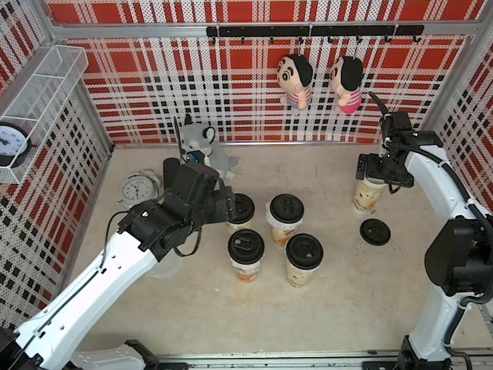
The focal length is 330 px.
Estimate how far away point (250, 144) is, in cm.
128.7
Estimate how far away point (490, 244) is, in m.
0.531
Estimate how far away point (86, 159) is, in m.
1.140
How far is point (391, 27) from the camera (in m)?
0.901
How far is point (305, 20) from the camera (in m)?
0.915
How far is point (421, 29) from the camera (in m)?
0.905
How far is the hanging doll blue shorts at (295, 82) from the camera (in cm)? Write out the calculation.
Actual size ≈ 16.7 cm
Edges: (295, 53), (295, 111)
Size in pixels = 111 − 53 = 58 px
Depth = focal length × actual size / size in pixels = 330 × 16.7 / 58 = 95.0 cm
